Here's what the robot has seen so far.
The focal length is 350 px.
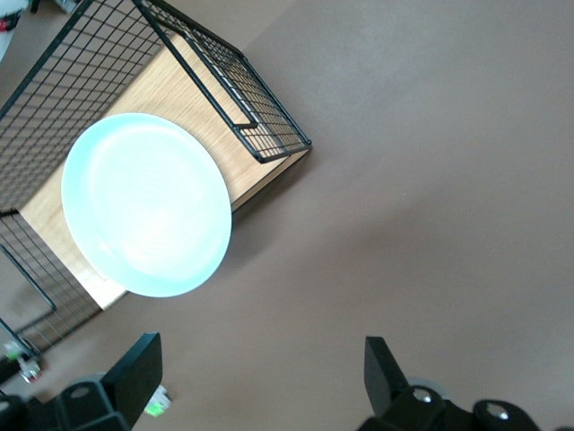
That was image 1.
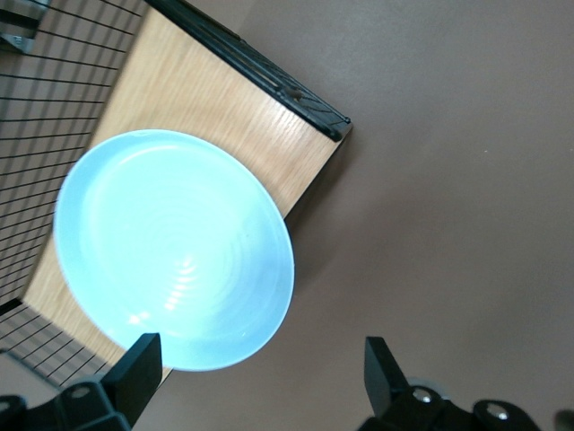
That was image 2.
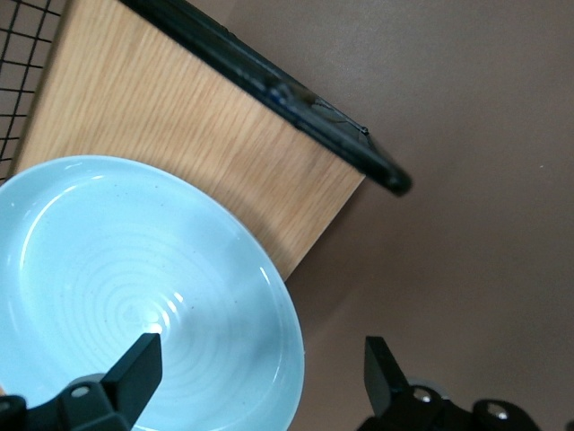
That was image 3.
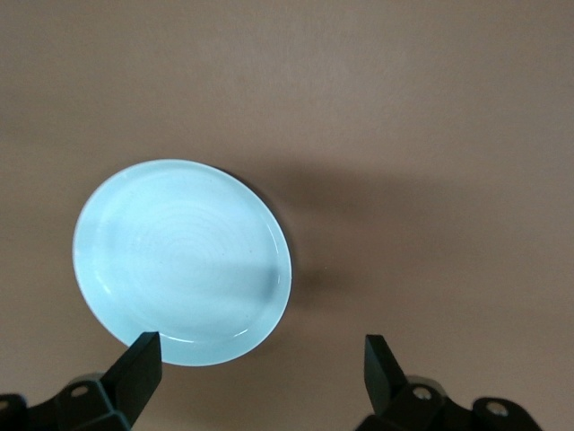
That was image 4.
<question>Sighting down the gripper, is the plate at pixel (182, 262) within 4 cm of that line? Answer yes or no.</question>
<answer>No.</answer>
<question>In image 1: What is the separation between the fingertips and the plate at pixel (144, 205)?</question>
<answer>Around 25.3 cm.</answer>
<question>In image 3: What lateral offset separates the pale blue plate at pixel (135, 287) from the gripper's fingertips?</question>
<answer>Left by 7.1 cm.</answer>
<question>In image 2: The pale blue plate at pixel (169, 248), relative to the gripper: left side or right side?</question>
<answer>Left.</answer>
